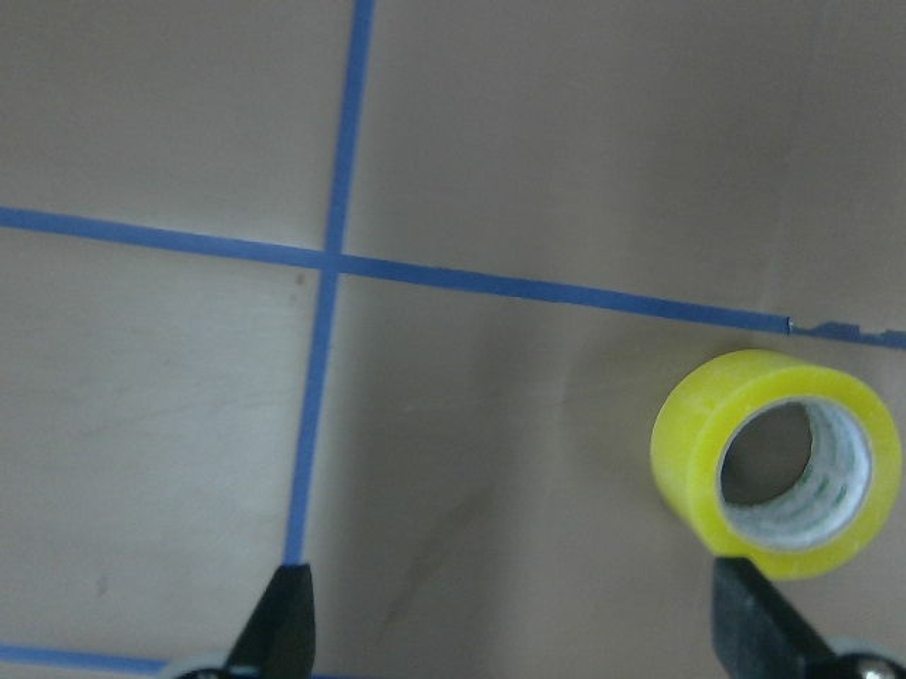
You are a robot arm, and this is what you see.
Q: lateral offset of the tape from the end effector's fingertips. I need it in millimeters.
right by 173
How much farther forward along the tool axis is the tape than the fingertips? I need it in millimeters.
186
